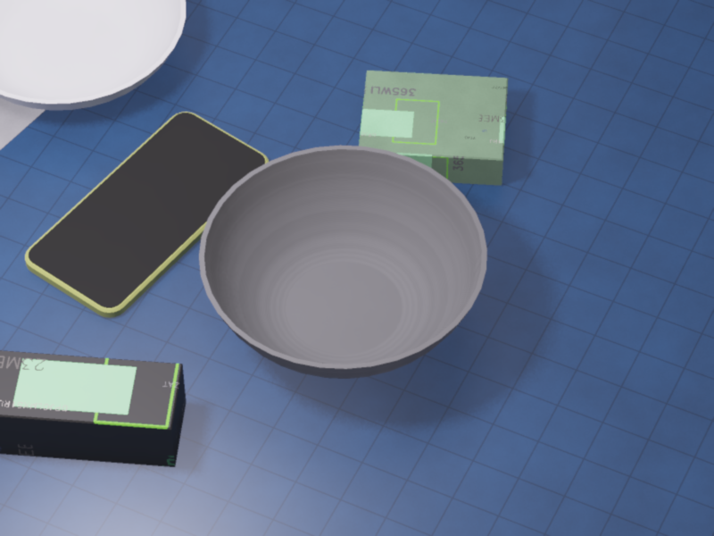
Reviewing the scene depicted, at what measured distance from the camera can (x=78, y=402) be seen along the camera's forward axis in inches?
59.07

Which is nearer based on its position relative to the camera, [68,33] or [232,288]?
[232,288]

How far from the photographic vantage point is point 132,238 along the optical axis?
161.3 cm

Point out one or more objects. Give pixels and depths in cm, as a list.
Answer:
- box [438,121]: 164.9 cm

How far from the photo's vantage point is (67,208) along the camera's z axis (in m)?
1.640

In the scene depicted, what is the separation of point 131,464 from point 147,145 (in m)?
0.234

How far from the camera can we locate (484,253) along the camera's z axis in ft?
5.071

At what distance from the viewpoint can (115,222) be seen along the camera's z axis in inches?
63.84

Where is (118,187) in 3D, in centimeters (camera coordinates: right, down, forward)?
(-14.5, -4.9, 163.9)

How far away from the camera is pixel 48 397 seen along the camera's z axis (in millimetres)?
1503

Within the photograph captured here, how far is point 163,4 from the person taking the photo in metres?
1.719

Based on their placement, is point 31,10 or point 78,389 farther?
point 31,10

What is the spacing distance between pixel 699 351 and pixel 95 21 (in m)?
0.452

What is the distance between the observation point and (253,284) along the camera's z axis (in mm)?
1585

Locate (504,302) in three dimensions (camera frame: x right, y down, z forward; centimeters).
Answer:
(8.7, 2.0, 159.2)

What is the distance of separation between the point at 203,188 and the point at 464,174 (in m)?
0.159

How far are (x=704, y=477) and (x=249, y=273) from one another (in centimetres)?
29.2

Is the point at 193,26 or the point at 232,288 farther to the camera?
the point at 193,26
